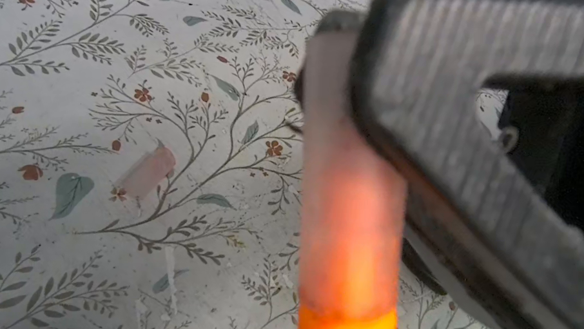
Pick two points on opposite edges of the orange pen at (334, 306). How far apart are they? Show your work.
True size ~ 1.3 cm
Endpoints: (300, 305), (396, 308)
Size in the image = sqrt((396 - 300)**2 + (308 - 305)**2) = 96 px
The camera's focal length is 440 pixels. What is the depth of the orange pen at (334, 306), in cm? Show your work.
Depth = focal length * true size / size in the image = 440 * 1.3 / 96 = 6.0 cm
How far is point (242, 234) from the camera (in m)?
0.303
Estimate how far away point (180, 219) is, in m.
0.289
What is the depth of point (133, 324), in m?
0.244
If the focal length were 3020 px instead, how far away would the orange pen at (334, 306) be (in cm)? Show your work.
Depth = focal length * true size / size in the image = 3020 * 1.3 / 96 = 40.9 cm
